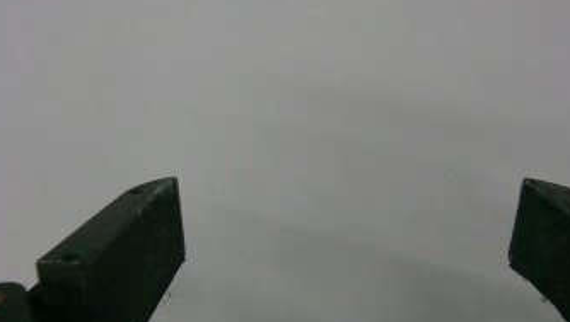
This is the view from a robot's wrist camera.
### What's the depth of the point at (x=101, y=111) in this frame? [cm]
About 16.9 centimetres.

